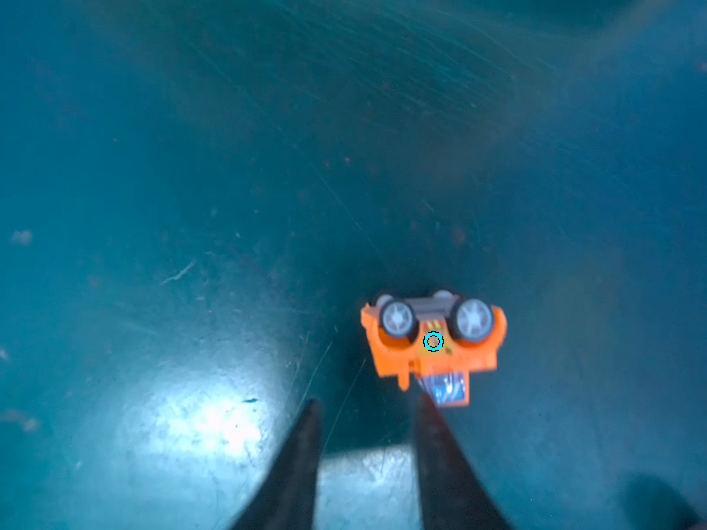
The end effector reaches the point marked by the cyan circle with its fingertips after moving 2 centimetres right, 3 centimetres up and 0 centimetres forward.
